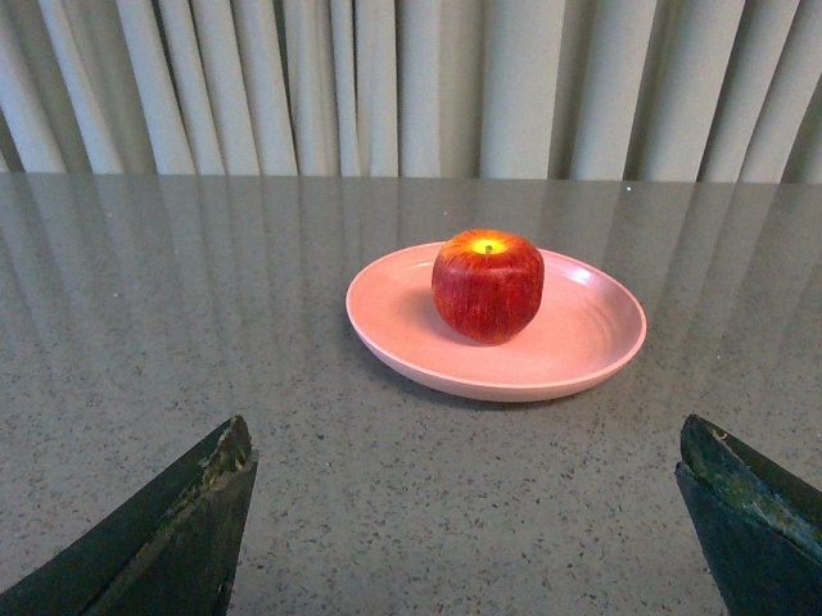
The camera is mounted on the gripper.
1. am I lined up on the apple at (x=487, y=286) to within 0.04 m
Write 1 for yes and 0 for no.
0
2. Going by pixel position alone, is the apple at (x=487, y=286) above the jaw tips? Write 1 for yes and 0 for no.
1
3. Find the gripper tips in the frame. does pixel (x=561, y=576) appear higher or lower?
Lower
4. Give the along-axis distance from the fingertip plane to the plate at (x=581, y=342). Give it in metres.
About 0.208 m
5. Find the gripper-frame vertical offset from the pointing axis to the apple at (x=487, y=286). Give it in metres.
Down: 0.066 m
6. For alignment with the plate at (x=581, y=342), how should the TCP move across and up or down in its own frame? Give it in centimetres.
Right: 10.5 cm, down: 11.6 cm
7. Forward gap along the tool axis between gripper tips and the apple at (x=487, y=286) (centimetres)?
About 19.1 cm
